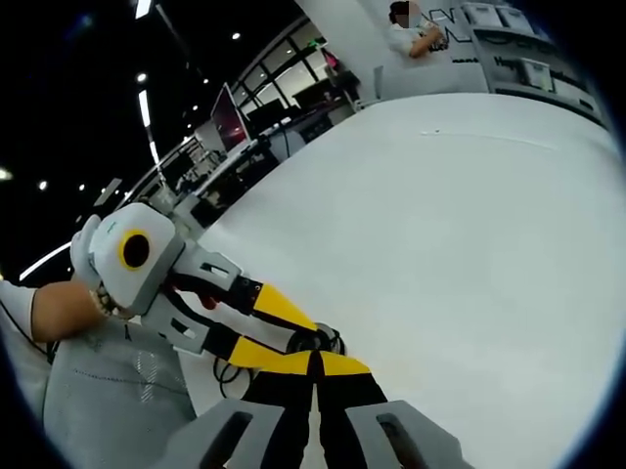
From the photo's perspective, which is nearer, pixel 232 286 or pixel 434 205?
pixel 232 286

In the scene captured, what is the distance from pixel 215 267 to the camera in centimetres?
14.7

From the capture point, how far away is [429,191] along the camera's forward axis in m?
0.210

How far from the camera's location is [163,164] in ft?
10.233

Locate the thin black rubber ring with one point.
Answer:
(331, 339)

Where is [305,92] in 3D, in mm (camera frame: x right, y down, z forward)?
(-123, -1980, 2076)

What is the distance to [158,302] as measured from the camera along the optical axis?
114mm

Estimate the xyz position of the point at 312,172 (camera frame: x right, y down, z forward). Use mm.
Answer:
(-6, -164, 426)

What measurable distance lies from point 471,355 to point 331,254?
6.52 inches

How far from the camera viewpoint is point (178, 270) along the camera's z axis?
0.133 metres

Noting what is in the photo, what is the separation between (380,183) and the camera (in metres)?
0.271

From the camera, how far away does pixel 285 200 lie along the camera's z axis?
386 mm

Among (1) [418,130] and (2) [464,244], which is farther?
(1) [418,130]

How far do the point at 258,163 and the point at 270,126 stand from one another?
44.8cm

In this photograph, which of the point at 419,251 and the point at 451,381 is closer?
the point at 451,381

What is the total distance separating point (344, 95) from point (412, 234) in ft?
7.201

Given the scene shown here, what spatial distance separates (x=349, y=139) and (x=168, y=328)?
549mm

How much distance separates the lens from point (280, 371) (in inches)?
3.01
